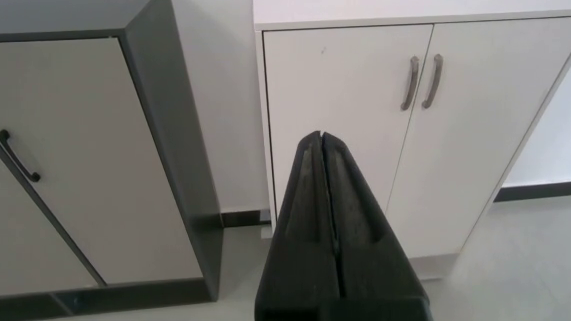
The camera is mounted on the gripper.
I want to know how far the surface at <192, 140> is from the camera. 68.6 cm
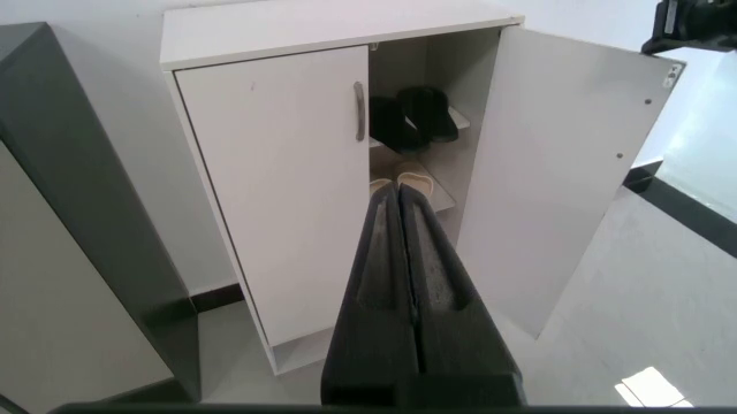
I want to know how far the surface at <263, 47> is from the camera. 42.0 cm
